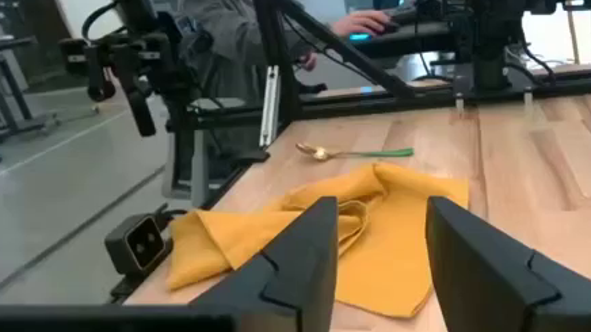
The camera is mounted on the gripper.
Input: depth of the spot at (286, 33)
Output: around 778 millimetres
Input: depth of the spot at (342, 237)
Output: around 424 millimetres
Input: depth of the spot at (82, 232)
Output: around 2586 millimetres
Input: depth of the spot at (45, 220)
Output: around 2831 millimetres
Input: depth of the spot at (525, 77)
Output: around 684 millimetres
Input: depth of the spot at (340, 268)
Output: around 398 millimetres
